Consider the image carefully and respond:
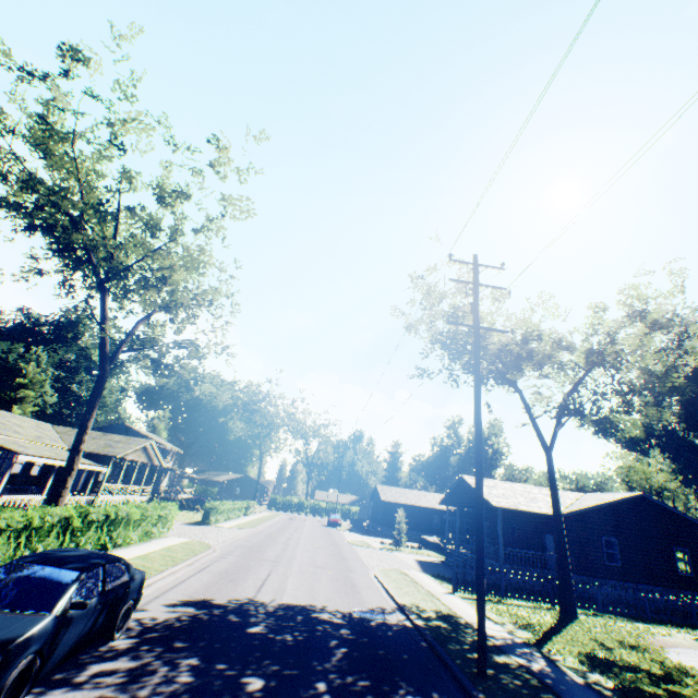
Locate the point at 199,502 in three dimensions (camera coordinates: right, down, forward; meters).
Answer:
(-17.89, 18.28, 41.62)

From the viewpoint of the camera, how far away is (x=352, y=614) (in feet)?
37.7

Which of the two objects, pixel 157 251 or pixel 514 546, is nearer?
pixel 157 251

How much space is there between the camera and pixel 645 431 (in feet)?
119

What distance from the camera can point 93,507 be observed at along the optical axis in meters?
13.6

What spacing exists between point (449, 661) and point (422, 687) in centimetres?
165

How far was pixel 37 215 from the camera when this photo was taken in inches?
622

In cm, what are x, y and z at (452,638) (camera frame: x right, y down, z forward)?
(302, 850, 1024)

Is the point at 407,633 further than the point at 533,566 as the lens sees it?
No

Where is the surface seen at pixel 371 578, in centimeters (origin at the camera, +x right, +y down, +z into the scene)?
(114, 1175, 1786)

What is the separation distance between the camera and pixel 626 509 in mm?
24266

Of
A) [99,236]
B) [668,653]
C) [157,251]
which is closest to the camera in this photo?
[668,653]

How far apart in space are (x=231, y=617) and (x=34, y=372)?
2291 inches

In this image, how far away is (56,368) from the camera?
193 ft

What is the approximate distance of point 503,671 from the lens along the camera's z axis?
845cm

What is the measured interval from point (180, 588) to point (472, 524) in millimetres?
34008

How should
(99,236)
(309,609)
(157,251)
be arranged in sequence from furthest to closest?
1. (157,251)
2. (99,236)
3. (309,609)

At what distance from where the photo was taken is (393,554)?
94.3 feet

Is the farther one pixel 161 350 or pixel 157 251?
pixel 161 350

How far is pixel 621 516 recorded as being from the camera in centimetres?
2406

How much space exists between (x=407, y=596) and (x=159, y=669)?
11.0m

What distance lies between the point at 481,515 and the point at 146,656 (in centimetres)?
807

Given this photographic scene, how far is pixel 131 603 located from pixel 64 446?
30.7 metres
